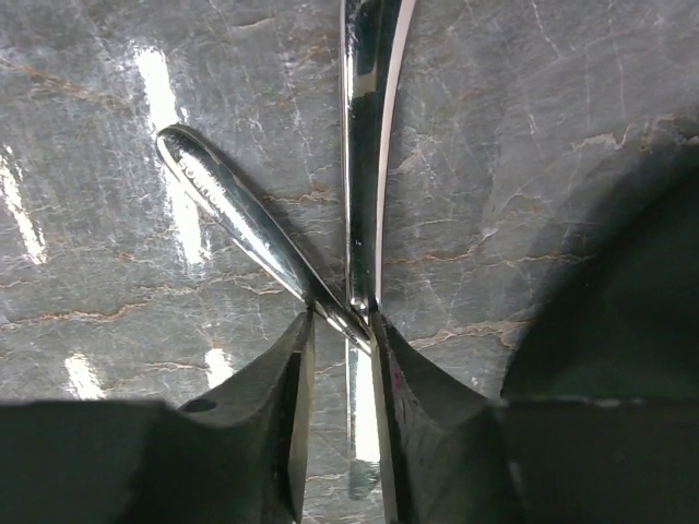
In reality, the slim silver utensil near (198, 166) is 1.4 cm wide.
The maximum extent of the slim silver utensil near (198, 166) is roughly 8.7 cm.
